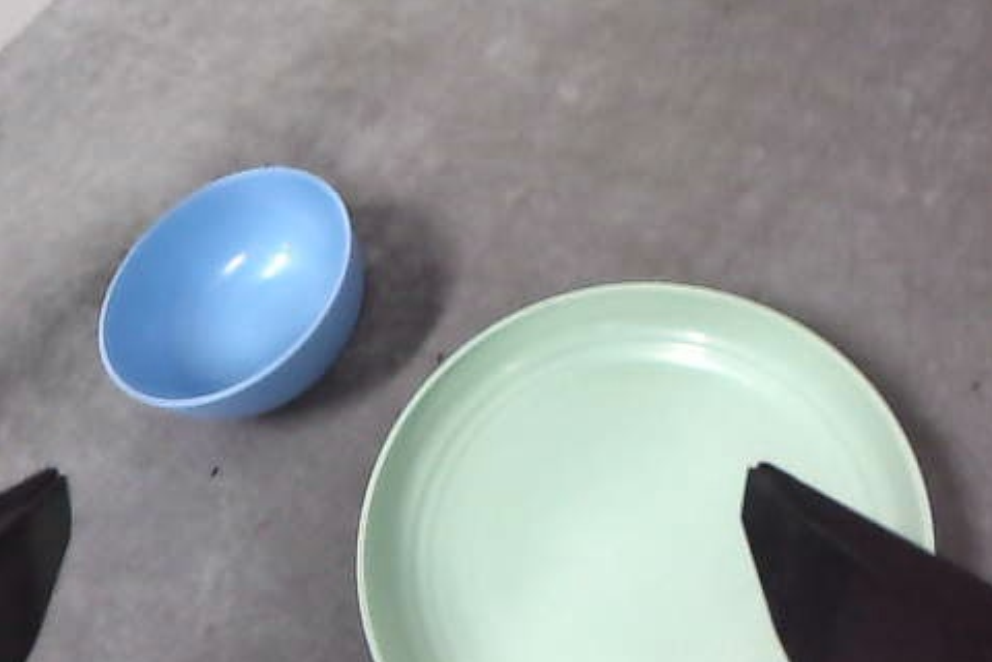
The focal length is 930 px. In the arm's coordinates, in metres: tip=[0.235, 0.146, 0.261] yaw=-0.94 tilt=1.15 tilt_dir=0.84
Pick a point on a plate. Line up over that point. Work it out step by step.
Plate: pixel (639, 534)
Going straight down, the gripper lands: below the image
Offset right in the image ≈ -0.008 m
Offset up in the image ≈ 0.099 m
Image right, in the arm's axes = (cos(yaw), sin(yaw)) = (cos(-0.94), sin(-0.94)) = (0.590, -0.808)
Image up, in the arm's axes = (-sin(yaw), cos(yaw)) = (0.808, 0.590)
Move = offset right × image right + offset up × image up = -0.008 × (0.590, -0.808) + 0.099 × (0.808, 0.590) = (0.075, 0.065) m
Target = tip + move = (0.235, 0.146) + (0.075, 0.065) = (0.310, 0.211) m
Distance to move = √(0.075² + 0.065²) = 0.099 m
Lined up before moving (within 0.02 m)? 0.099 ≥ 0.02, so no
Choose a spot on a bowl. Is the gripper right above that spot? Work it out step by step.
Bowl: pixel (230, 294)
Going straight down, the gripper lands: below the image
Offset right in the image ≈ -0.197 m
Offset up in the image ≈ 0.263 m
Image right, in the arm's axes = (cos(yaw), sin(yaw)) = (cos(-0.94), sin(-0.94)) = (0.590, -0.808)
Image up, in the arm's axes = (-sin(yaw), cos(yaw)) = (0.808, 0.590)
Move = offset right × image right + offset up × image up = -0.197 × (0.590, -0.808) + 0.263 × (0.808, 0.590) = (0.096, 0.314) m
Target = tip + move = (0.235, 0.146) + (0.096, 0.314) = (0.331, 0.460) m
Distance to move = √(0.096² + 0.314²) = 0.328 m
Lined up (within 0.02 m)? 0.328 ≥ 0.02, so no
